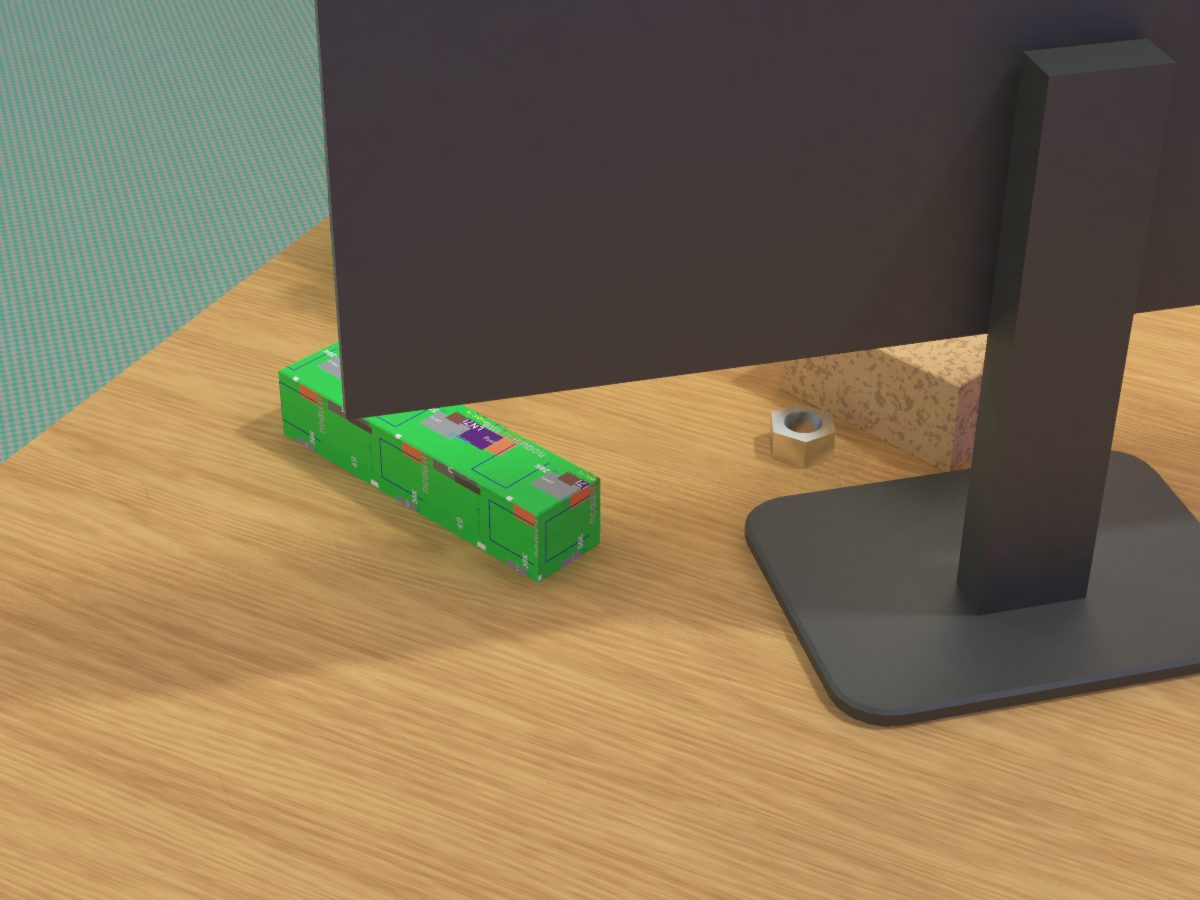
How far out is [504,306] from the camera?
2.849 feet

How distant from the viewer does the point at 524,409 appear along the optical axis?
115.7cm

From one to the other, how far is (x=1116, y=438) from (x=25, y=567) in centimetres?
56.4

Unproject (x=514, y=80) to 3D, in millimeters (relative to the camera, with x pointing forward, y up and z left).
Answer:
(815, 140, 32)

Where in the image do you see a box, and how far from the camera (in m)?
(451, 470), 1.040 m

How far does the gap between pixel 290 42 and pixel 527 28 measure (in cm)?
299.4

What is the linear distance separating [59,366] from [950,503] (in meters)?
1.967

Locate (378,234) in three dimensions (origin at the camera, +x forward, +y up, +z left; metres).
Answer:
(0.836, 0.084, 0.086)

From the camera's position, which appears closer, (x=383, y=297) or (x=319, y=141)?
(x=383, y=297)

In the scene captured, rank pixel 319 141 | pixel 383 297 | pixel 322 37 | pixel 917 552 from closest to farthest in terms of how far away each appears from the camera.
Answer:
pixel 322 37 < pixel 383 297 < pixel 917 552 < pixel 319 141

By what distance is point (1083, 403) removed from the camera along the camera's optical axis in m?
0.941

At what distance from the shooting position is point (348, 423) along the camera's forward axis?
108.6cm

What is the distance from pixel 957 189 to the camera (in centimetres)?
89.4

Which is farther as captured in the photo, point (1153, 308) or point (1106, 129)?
point (1153, 308)

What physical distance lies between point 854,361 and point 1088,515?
18.8cm

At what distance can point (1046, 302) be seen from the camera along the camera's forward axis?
90.5 centimetres

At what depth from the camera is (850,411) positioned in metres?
1.142

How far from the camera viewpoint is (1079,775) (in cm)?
92.0
